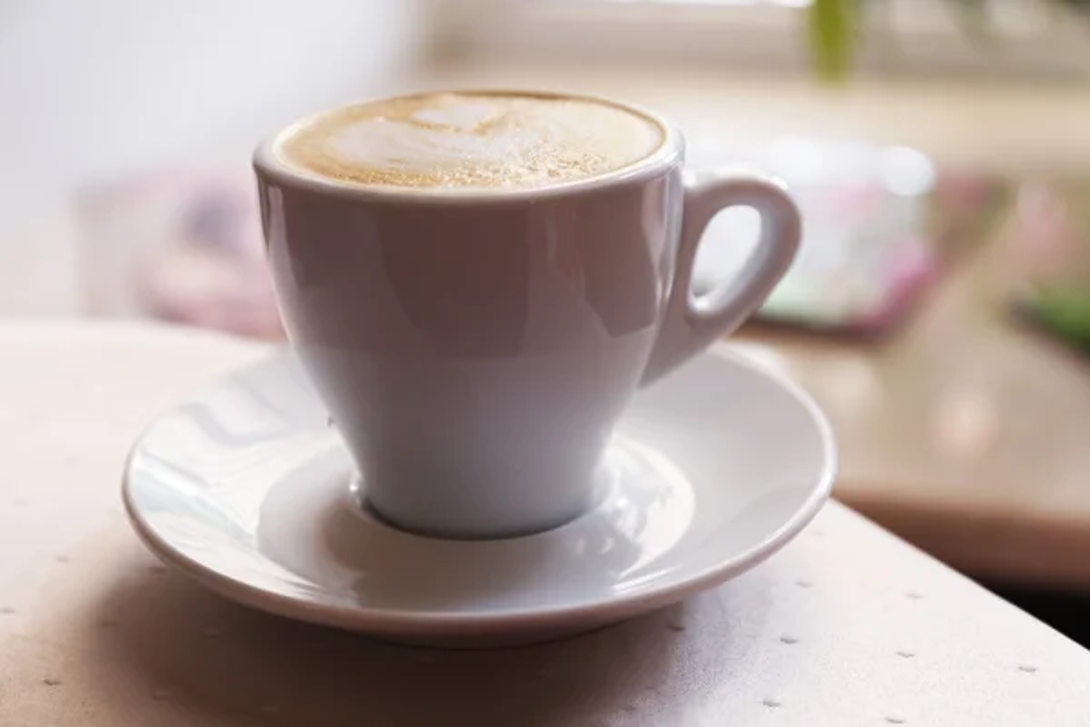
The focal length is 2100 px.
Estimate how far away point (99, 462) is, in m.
0.51
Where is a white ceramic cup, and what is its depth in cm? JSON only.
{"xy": [500, 322], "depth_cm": 42.9}
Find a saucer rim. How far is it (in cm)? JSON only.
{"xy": [515, 615], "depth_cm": 40.3}
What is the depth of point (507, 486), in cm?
45.6
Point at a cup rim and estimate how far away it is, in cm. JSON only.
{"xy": [471, 193], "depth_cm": 41.8}
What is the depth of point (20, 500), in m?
0.49
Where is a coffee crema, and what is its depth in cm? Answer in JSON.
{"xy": [473, 142], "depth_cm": 45.9}
